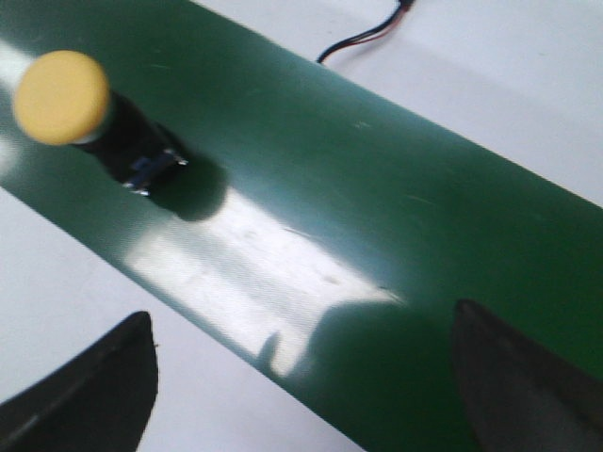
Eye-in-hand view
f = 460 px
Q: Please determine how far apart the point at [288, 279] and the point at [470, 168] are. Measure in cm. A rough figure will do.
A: 10
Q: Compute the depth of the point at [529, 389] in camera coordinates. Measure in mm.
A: 82
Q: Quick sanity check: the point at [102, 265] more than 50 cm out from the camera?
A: nope
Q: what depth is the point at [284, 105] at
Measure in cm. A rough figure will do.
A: 24
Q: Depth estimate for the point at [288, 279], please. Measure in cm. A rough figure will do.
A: 22
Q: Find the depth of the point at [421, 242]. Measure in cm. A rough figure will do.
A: 22
